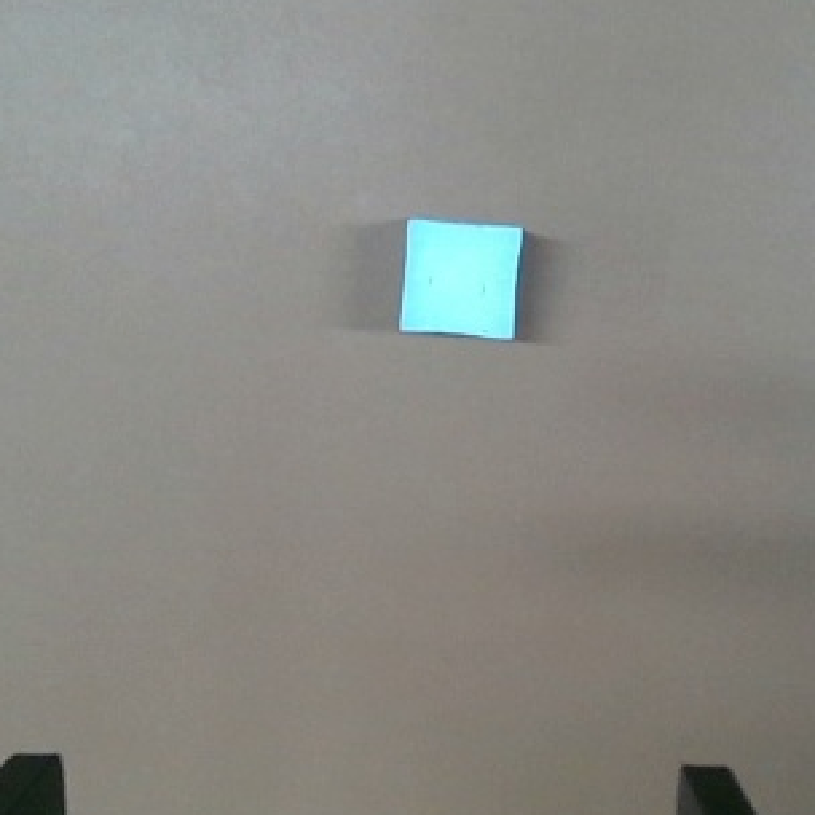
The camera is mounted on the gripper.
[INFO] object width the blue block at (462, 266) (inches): 2
